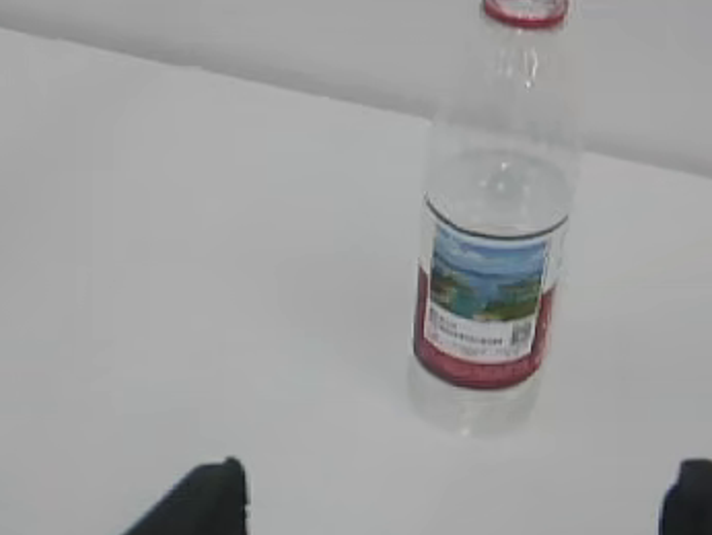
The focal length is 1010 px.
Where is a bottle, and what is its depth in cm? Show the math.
Location: (505, 147)
Opposite edges: (424, 191), (571, 205)
Size in pixels = sqrt((571 - 424)^2 + (205 - 191)^2) = 148 px
Actual size: about 6.0 cm
Depth = focal length * actual size / size in pixels = 1010 * 6.0 / 148 = 40.9 cm
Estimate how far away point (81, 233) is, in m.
0.558
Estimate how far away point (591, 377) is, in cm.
50.9
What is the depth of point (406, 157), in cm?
64.2
